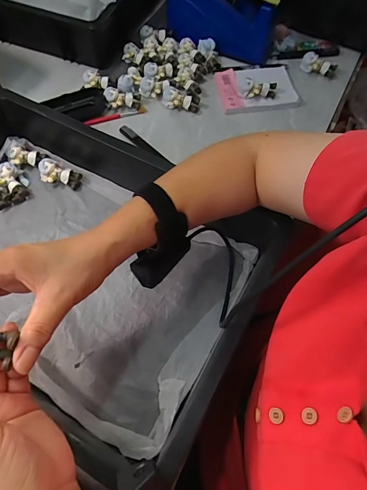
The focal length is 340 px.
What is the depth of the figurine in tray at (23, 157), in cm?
51.4
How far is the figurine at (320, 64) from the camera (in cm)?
58.8
